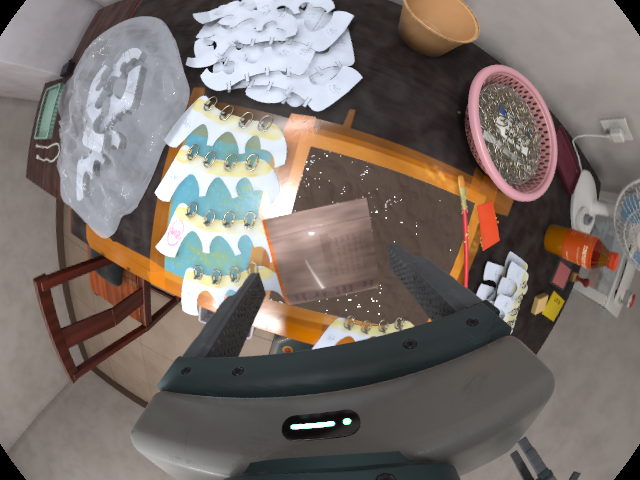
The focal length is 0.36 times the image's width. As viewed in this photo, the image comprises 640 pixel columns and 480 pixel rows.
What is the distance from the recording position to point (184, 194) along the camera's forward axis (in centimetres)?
34.5

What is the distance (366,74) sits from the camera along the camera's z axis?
0.299 m

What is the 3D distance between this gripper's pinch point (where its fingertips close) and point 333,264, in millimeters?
18

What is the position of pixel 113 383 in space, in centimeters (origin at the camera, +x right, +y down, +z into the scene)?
(-237.8, 165.3, 147.6)

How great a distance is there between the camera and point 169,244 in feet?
1.175

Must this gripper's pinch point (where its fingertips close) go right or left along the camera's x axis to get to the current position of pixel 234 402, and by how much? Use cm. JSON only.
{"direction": "left", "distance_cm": 3.0}

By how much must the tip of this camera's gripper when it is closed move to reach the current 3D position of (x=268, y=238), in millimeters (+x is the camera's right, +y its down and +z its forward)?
(-54, -30, 8)

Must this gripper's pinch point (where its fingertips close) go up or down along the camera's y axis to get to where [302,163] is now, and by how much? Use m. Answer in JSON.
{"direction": "up", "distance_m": 0.145}

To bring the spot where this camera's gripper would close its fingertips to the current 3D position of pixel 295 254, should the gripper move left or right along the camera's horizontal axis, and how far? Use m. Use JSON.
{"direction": "left", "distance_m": 0.028}

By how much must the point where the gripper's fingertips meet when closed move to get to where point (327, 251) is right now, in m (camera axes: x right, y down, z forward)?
(0.002, -0.017, 0.012)

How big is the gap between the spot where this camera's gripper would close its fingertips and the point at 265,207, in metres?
0.189

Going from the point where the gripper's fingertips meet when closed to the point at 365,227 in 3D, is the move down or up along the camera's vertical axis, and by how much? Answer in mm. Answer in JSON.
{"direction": "up", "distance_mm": 40}

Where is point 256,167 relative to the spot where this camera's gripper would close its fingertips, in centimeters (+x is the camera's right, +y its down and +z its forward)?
(-10.4, -14.1, 12.9)

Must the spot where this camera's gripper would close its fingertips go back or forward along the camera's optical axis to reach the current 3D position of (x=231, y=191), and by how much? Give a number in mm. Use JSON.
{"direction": "forward", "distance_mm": 137}

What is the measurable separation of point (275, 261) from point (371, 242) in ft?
0.311

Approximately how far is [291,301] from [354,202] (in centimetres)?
12.1

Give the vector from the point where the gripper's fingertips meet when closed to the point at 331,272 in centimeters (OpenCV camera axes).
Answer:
(0.7, 0.3, 1.7)

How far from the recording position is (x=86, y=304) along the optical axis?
4.152ft

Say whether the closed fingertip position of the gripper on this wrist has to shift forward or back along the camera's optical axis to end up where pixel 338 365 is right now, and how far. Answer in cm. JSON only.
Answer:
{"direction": "back", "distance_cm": 14.3}

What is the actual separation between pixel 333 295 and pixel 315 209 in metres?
0.093
